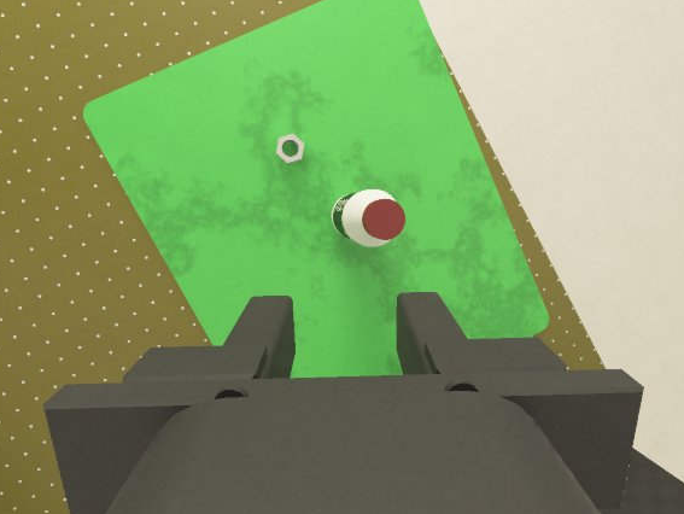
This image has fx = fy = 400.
Distance (the bottle at pixel (374, 217), the point at (650, 468)) (cm) = 57
the point at (507, 18) observed depth (cm) = 127
depth at the nut at pixel (296, 141) (cm) = 39
distance from camera to the point at (452, 264) (cm) = 45
line length the nut at pixel (296, 141) to the point at (47, 316) (cm) = 30
